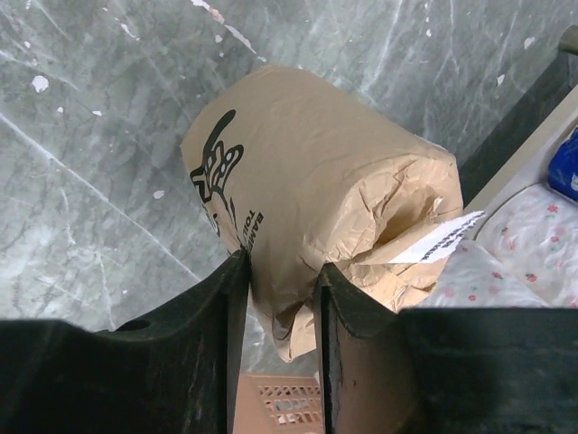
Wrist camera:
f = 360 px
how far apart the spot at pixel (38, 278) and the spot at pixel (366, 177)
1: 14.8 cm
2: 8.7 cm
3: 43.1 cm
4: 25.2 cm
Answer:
4: 25.2 cm
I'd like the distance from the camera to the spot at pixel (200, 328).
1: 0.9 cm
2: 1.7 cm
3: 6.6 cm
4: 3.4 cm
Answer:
3: 6.6 cm
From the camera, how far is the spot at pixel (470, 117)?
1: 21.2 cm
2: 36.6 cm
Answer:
2: 36.6 cm
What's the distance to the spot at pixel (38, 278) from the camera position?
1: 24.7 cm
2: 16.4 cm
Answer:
1: 24.7 cm
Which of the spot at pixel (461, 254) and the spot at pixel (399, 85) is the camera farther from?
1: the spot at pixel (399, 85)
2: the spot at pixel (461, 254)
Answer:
2: the spot at pixel (461, 254)
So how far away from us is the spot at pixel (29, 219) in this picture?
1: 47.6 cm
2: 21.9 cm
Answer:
2: 21.9 cm
